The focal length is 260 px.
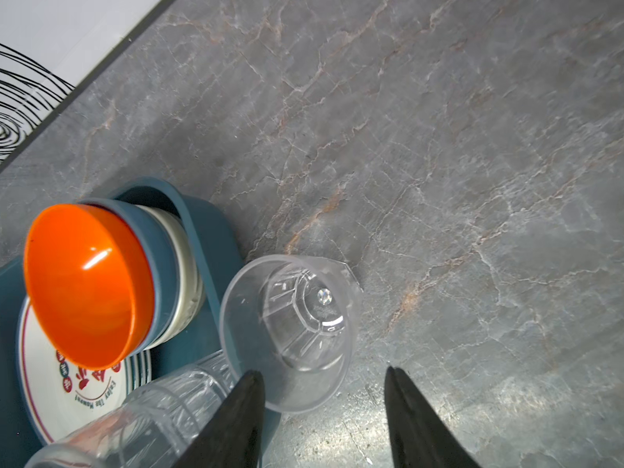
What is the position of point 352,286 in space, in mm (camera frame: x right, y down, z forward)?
(35, 42, 225)

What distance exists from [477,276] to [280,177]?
0.183 m

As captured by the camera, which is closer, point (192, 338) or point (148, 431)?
point (148, 431)

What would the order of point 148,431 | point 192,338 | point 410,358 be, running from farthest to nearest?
point 192,338, point 410,358, point 148,431

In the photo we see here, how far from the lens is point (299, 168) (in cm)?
24.3

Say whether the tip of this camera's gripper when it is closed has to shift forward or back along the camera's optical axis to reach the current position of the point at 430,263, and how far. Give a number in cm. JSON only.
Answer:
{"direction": "forward", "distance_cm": 10.8}

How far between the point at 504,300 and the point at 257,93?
0.271 metres

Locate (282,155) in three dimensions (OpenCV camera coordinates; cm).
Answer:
(-2.8, -7.0, 24.9)

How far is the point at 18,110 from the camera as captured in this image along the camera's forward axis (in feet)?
1.311

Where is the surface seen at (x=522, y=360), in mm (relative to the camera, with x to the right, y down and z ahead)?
(151, 85, 182)

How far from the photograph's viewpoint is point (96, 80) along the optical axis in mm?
344

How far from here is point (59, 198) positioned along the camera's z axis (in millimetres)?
373

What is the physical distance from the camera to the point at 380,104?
0.709 ft

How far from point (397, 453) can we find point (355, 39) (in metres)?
0.263

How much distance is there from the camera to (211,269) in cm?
19.1

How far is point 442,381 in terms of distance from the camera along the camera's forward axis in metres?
0.201

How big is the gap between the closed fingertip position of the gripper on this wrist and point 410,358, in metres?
0.145

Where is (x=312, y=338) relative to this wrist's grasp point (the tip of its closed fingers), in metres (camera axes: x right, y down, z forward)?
(-0.002, 0.039, 0.143)

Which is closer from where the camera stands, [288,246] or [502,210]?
[502,210]

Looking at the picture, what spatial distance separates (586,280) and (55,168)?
1.930 feet

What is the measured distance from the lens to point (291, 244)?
0.246 meters

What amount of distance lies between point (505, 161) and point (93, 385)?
45.1 cm

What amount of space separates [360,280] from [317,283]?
39 mm

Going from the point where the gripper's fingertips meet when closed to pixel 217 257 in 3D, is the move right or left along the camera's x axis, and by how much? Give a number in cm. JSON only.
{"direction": "left", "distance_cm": 7.7}

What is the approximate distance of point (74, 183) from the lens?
0.362m

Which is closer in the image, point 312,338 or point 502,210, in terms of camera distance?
point 502,210

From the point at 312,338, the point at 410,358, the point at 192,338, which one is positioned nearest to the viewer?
the point at 410,358
